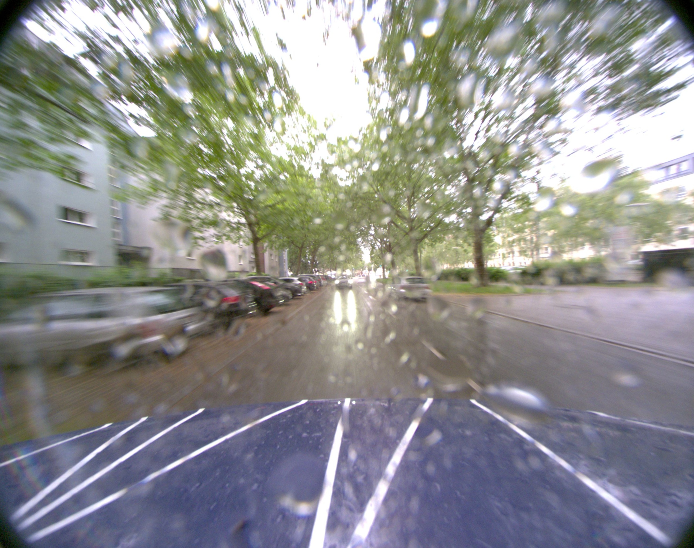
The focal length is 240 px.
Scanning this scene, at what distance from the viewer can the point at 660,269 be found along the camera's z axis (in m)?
13.2

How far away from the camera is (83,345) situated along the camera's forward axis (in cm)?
394

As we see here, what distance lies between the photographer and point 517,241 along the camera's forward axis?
1635 inches

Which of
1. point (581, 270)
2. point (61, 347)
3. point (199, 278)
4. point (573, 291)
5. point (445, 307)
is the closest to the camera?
point (61, 347)

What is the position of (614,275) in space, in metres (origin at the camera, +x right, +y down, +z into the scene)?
(14.93, -0.08, 13.66)

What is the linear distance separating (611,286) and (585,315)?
27.6ft

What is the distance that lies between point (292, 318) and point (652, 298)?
532 inches

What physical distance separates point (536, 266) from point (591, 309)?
11735mm

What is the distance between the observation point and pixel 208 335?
652cm

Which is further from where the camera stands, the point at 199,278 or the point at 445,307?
the point at 199,278

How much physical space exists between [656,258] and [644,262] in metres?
0.55

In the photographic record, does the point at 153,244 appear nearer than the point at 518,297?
No

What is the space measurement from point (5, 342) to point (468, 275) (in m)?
31.9

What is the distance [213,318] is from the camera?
21.2ft

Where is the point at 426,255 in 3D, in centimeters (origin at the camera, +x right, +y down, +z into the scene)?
(2517, -691, 7864)

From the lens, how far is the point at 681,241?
42.6 m

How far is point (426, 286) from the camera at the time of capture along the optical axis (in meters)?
11.7

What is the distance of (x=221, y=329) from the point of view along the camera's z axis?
21.2 ft

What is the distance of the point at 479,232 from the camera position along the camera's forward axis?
1653 cm

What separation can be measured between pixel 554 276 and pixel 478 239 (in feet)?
18.9

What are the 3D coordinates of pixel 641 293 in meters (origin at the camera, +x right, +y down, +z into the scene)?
(12.32, 0.71, 10.24)

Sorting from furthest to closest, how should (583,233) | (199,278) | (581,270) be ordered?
(583,233)
(199,278)
(581,270)

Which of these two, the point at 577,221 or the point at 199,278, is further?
the point at 577,221
